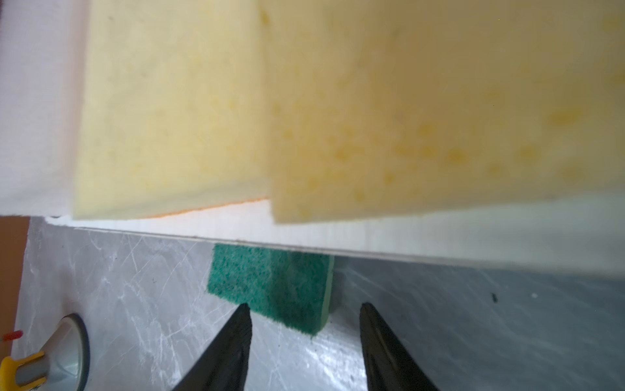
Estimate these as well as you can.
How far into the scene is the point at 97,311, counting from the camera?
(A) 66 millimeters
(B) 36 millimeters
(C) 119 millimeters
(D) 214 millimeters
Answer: (D)
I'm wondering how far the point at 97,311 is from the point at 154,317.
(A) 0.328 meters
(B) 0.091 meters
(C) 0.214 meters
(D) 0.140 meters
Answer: (B)
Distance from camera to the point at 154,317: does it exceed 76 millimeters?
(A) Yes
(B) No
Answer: (A)
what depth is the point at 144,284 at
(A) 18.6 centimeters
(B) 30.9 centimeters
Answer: (A)
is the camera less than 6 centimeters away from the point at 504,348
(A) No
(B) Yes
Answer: (A)
